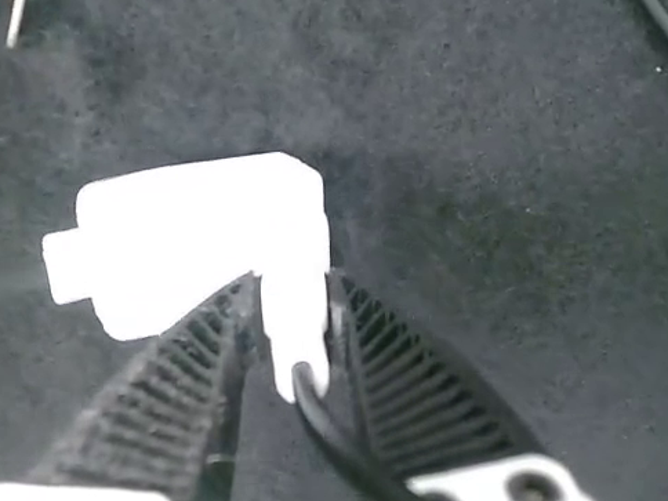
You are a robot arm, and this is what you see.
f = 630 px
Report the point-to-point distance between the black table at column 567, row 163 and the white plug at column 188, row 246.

8.9cm.

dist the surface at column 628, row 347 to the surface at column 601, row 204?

4.1cm.

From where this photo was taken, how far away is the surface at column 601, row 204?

15.1cm.

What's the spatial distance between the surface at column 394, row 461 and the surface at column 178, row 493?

2.8cm.

